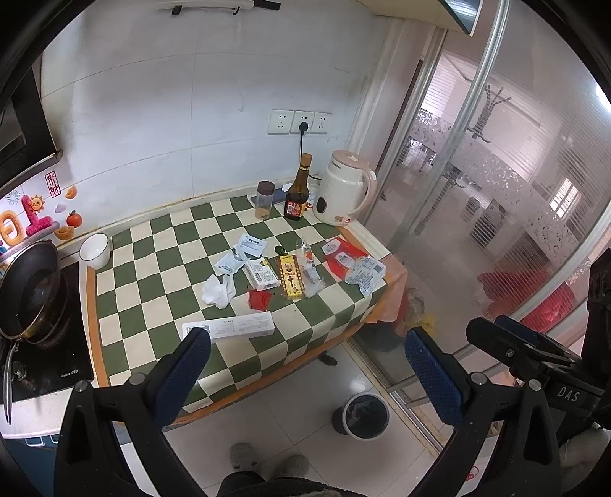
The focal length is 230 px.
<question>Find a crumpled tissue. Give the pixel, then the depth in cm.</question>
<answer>column 219, row 291, 52.7 centimetres</answer>
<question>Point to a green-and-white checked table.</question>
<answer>column 153, row 290</answer>
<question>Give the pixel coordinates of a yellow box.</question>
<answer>column 290, row 276</answer>
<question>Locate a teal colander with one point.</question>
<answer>Can't see any teal colander</answer>
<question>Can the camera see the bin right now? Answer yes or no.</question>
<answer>Yes</answer>
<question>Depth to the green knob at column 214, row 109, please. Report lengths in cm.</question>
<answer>Not in view</answer>
